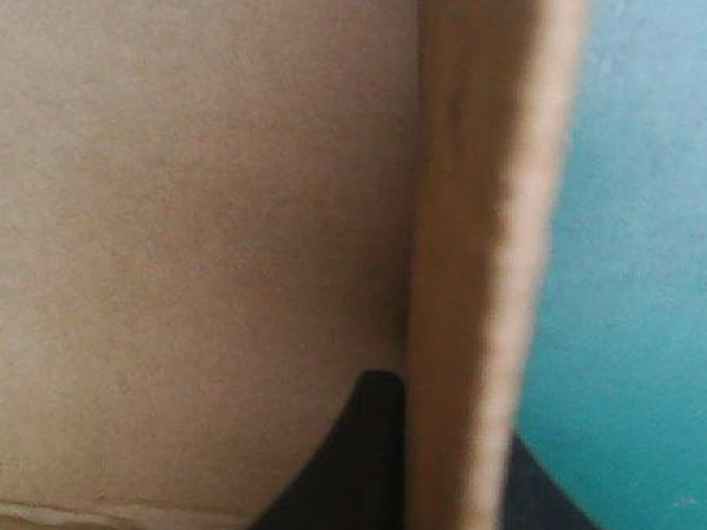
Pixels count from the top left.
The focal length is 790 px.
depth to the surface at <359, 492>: 8.5cm
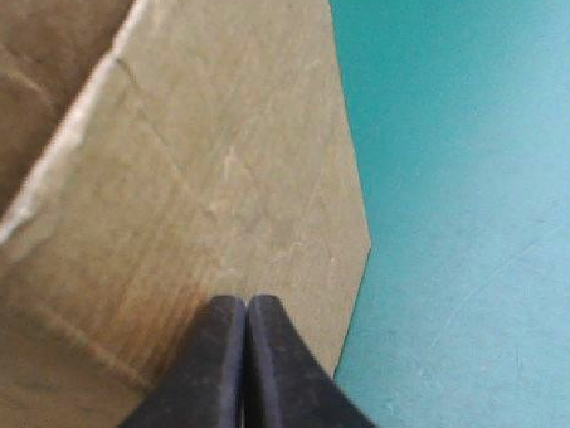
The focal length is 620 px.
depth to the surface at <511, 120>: 28.3cm
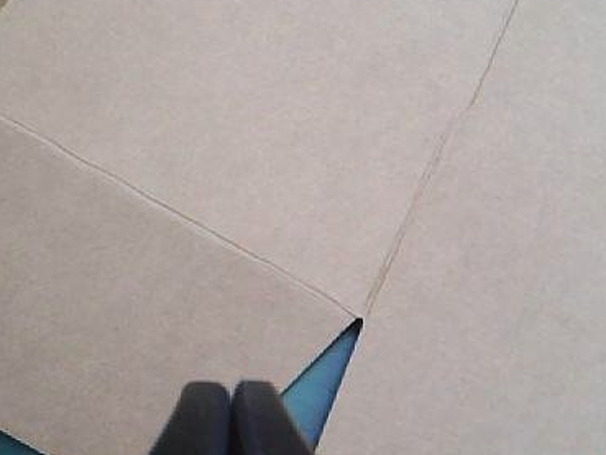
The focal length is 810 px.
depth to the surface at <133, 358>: 29.3cm
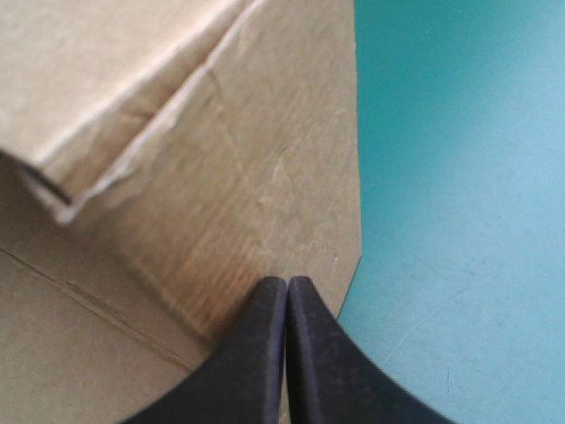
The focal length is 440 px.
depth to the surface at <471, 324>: 22.5cm
